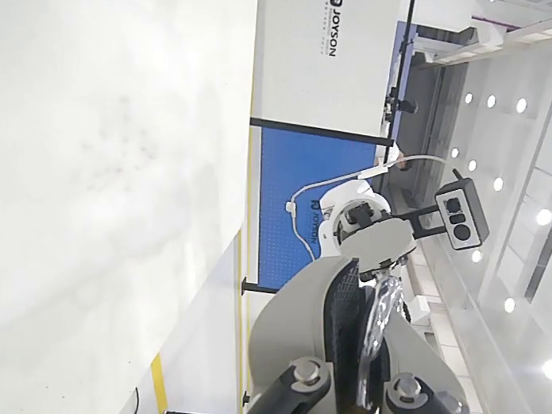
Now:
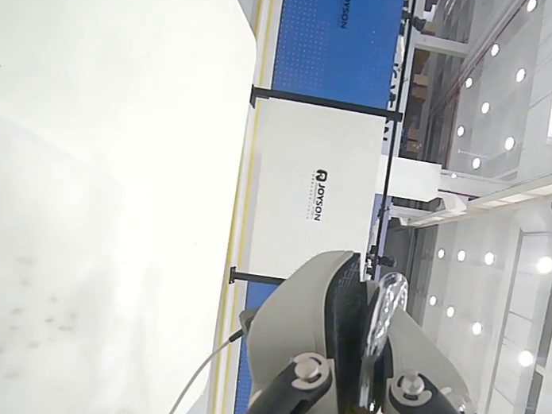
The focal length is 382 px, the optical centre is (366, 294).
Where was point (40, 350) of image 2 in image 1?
[137, 171]
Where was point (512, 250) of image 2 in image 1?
[549, 96]
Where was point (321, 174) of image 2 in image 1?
out of view
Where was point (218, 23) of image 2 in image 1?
out of view
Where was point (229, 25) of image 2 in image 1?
out of view
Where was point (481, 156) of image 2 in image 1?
out of view
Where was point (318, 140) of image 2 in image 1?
out of view
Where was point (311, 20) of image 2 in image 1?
out of view
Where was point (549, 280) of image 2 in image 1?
out of view
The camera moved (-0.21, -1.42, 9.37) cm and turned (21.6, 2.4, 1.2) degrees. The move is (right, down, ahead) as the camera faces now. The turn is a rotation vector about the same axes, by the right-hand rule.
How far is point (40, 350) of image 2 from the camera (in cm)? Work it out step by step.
In image 1: (137, 171)
Lens distortion: too large to triangulate
Depth by eye ≈ 23.8 cm
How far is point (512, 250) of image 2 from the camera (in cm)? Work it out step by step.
In image 1: (549, 96)
Lens distortion: small
Without the rotation = (549, 96) rotated by (-21.6, -2.4, -1.2) degrees = (509, 254)
Disparity in y = 254 − 250 = 4 px, too small to triangulate
Depth by eye ≈ 1117.3 cm
